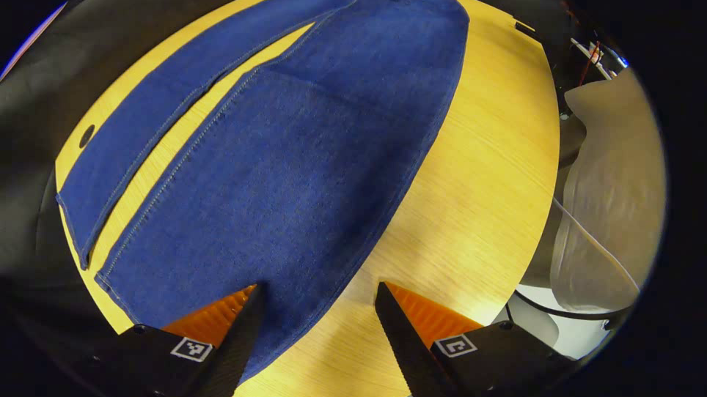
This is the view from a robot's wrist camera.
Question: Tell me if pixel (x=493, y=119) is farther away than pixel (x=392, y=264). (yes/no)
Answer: Yes

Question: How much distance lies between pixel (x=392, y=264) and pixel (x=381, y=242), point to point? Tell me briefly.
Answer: About 2.0 cm apart.

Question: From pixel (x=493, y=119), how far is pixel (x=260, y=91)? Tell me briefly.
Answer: Roughly 23.5 cm in a straight line.

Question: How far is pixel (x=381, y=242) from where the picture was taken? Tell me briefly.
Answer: The camera is 16.1 cm from pixel (x=381, y=242).

